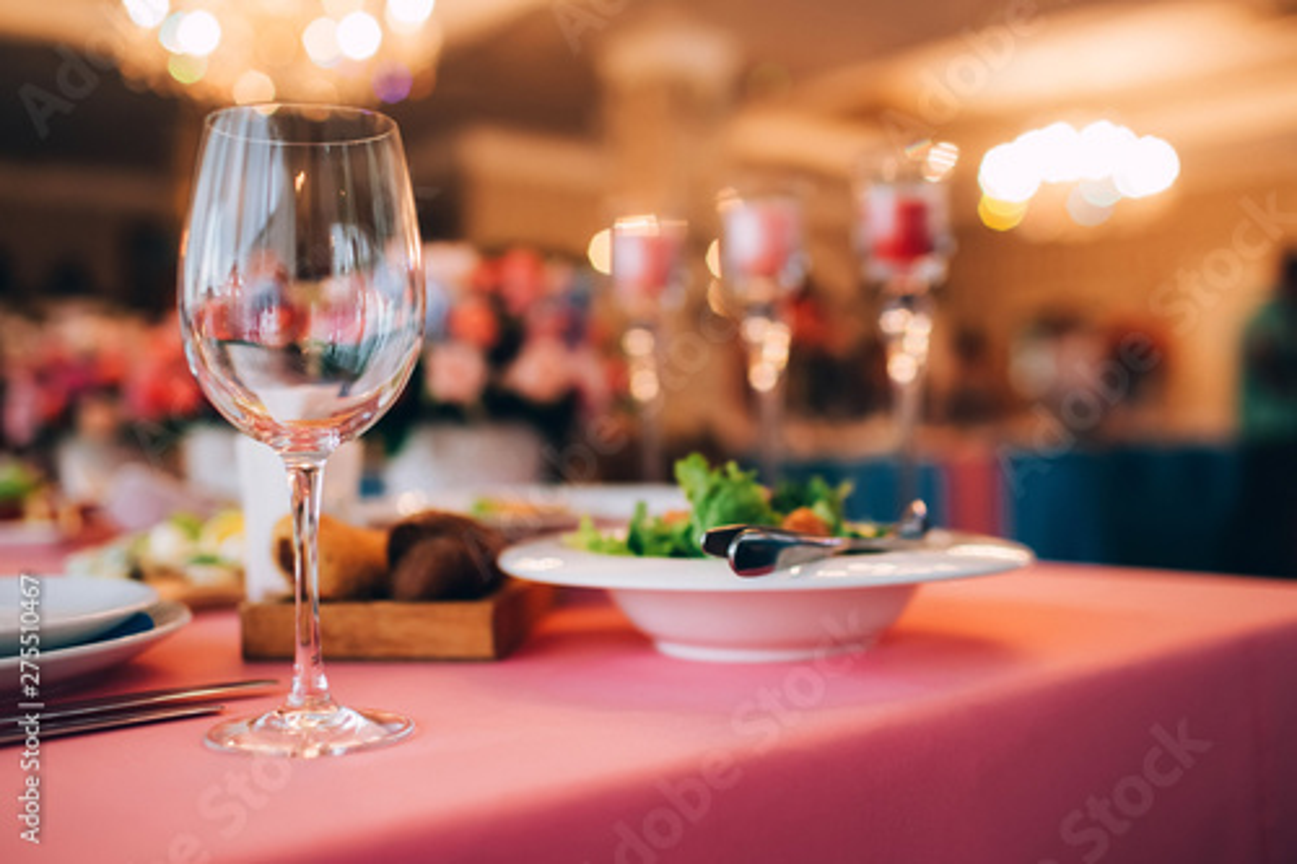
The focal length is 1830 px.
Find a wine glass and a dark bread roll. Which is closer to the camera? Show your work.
Wine glass: pixel (304, 338), depth ≈ 67.9 cm
Dark bread roll: pixel (442, 556), depth ≈ 85.4 cm
Comparison: 67.9 < 85.4
Closer to the camera: wine glass
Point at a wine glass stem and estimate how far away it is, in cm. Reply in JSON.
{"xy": [307, 585], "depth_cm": 70.0}
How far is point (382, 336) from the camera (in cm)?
68.9
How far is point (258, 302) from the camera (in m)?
0.677
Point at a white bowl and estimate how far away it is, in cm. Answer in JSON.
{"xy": [766, 600], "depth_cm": 80.6}
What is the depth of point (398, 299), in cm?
69.3
